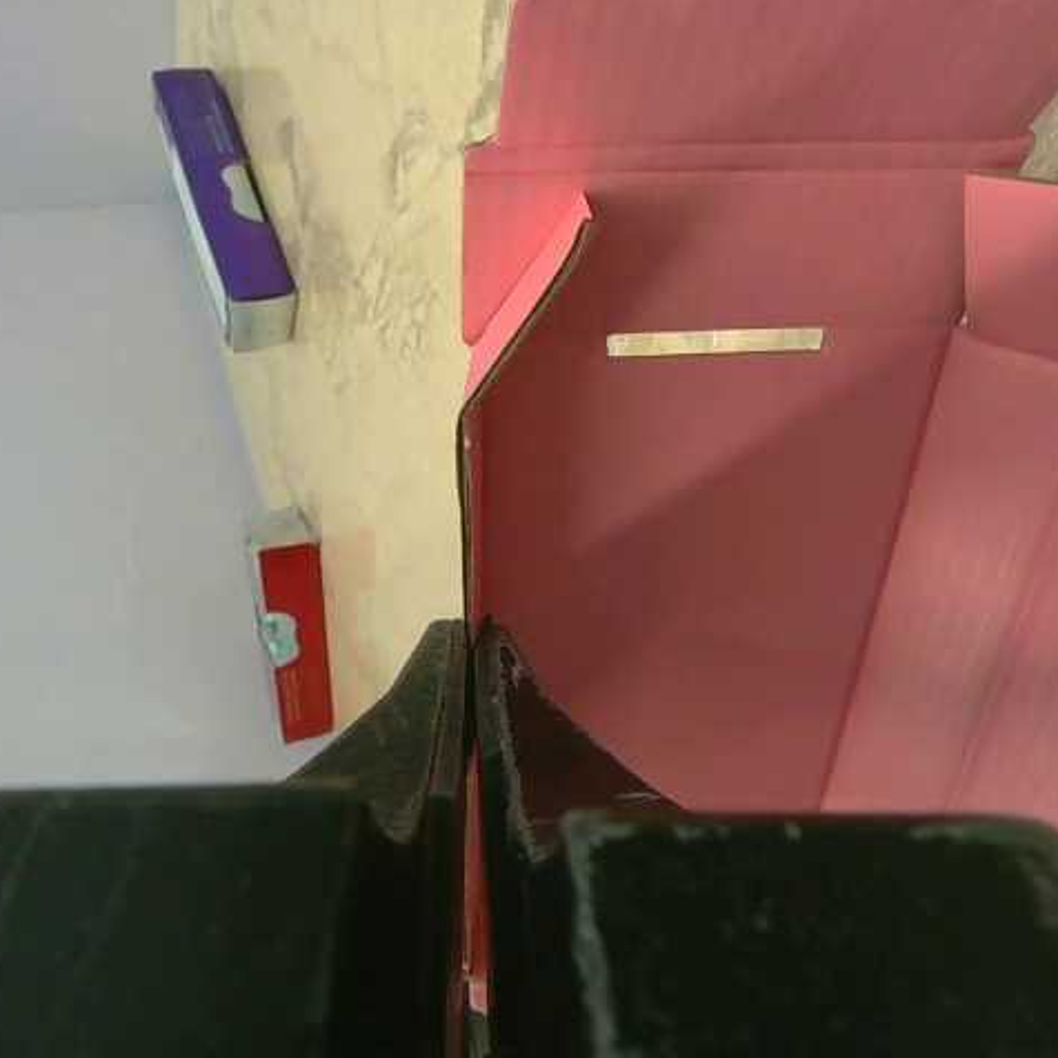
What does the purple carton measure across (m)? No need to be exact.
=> around 0.04 m
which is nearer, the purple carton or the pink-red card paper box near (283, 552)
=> the purple carton
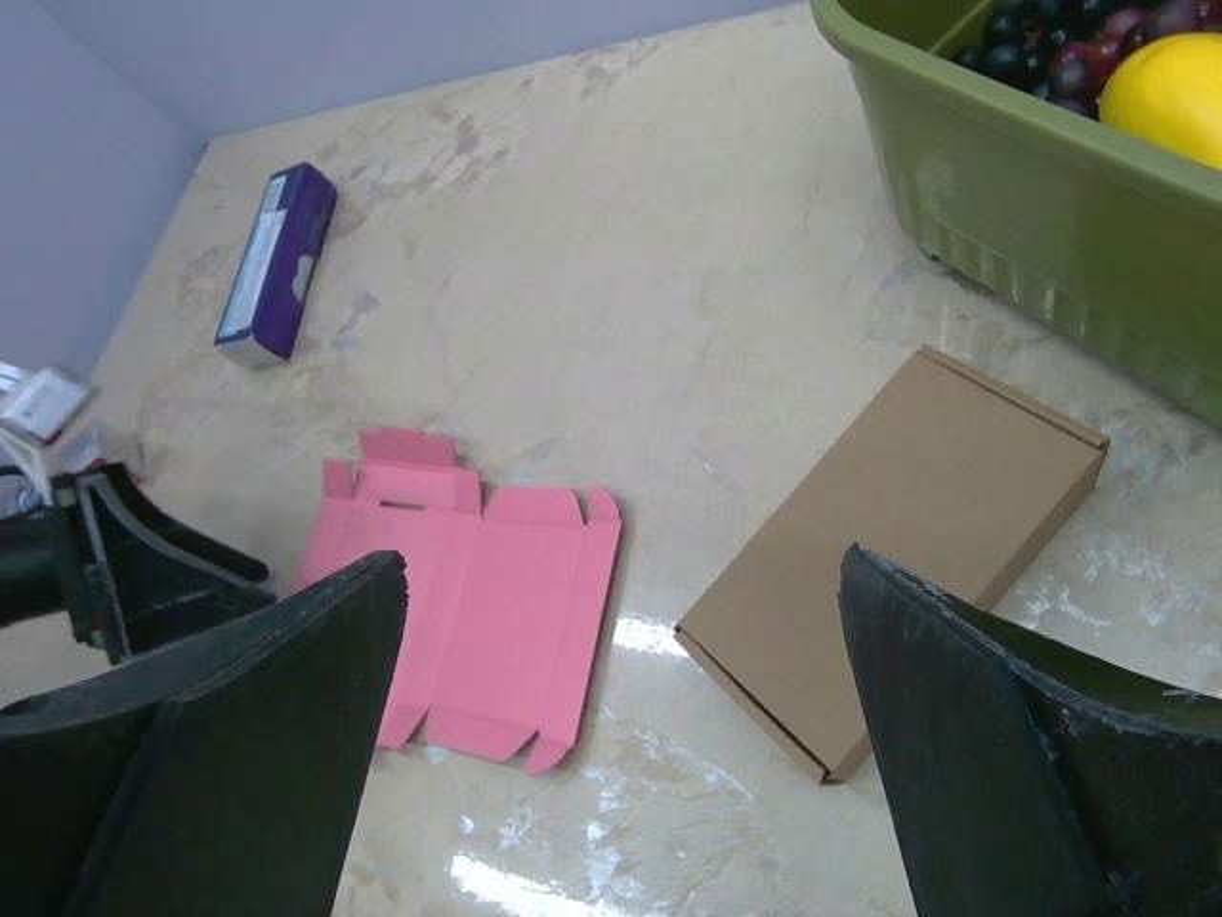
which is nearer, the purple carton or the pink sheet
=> the pink sheet
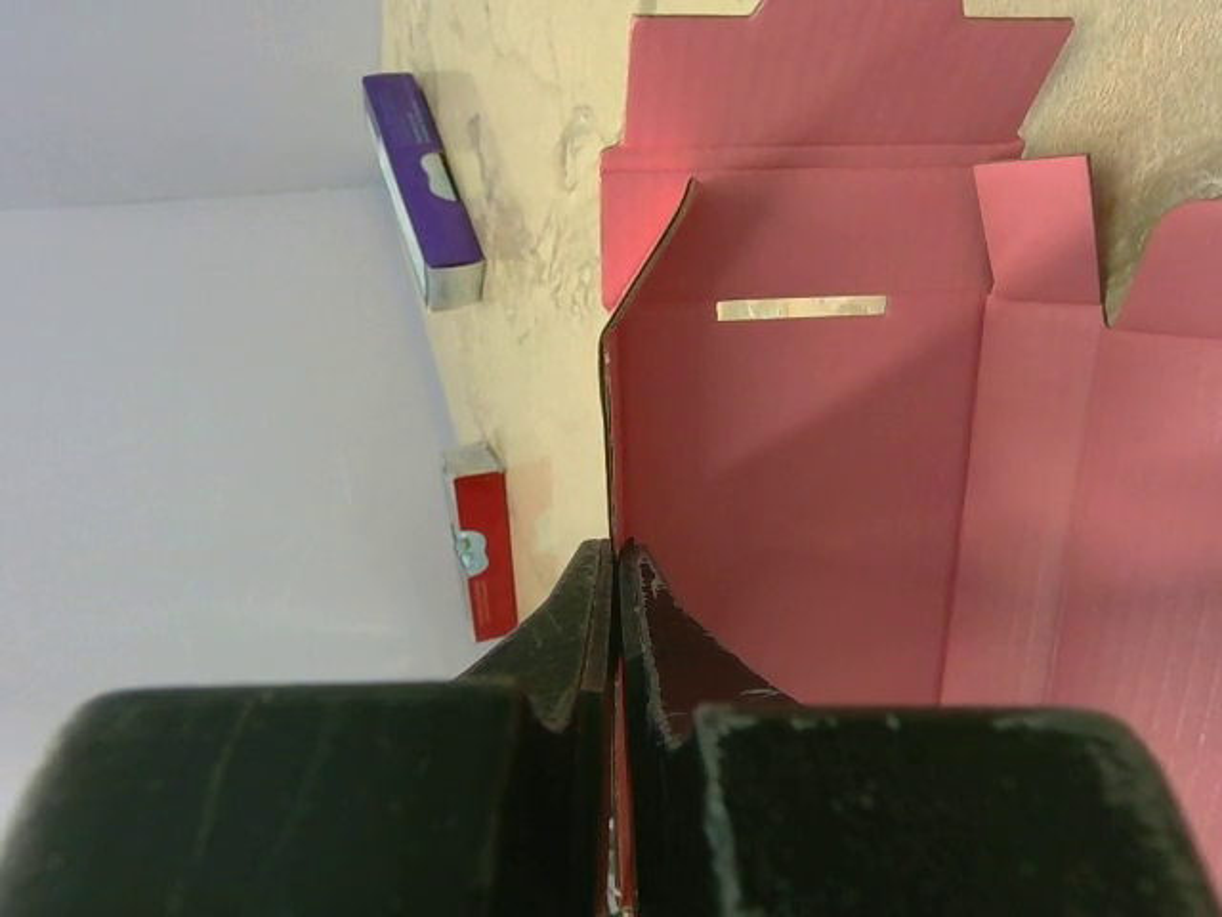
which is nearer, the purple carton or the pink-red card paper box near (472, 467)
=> the purple carton
